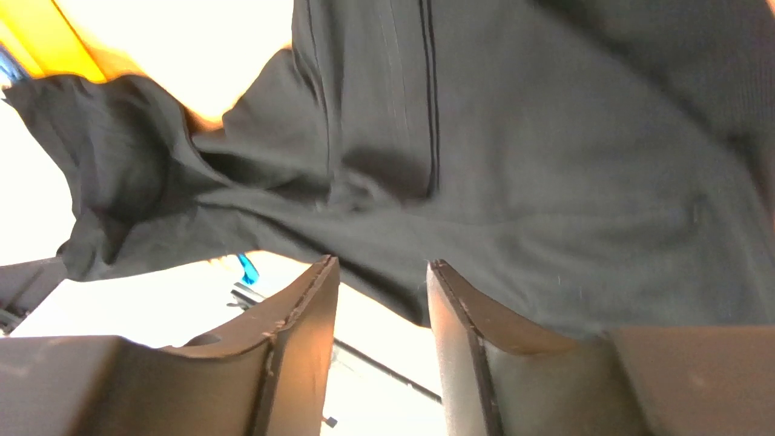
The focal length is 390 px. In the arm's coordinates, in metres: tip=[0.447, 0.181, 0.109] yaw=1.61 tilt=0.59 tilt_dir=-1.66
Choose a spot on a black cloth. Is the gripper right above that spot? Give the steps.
Black cloth: at (525, 140)
Going straight down, the gripper lands at: (481, 140)
Error right in the image ≈ 0.021 m
Error up in the image ≈ 0.009 m
Image right, in the arm's axes = (cos(yaw), sin(yaw)) = (cos(1.61), sin(1.61)) = (-0.039, 0.999)
Image up, in the arm's axes = (-sin(yaw), cos(yaw)) = (-0.999, -0.039)
Move = error right × image right + error up × image up = 0.021 × (-0.039, 0.999) + 0.009 × (-0.999, -0.039) = (-0.010, 0.021) m
New position = tip + move = (0.447, 0.181) + (-0.010, 0.021) = (0.437, 0.202) m
Distance to move = √((-0.010)² + 0.021²) = 0.023 m
Lined up (within 0.02 m)? 0.023 ≥ 0.02, so no
